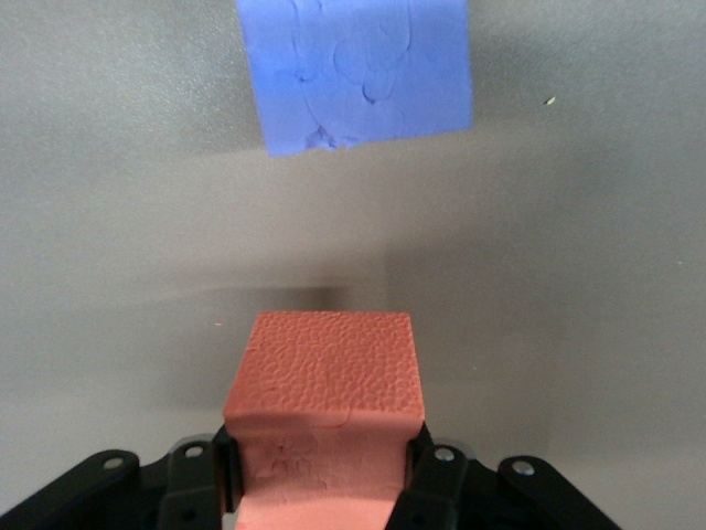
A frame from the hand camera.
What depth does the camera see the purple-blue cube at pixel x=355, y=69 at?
about 11.7cm
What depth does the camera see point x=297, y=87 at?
about 11.8cm
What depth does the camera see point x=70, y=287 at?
about 20.1cm
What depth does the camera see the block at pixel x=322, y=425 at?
about 12.0cm
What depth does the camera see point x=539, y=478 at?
about 10.3cm
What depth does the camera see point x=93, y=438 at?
about 23.9cm
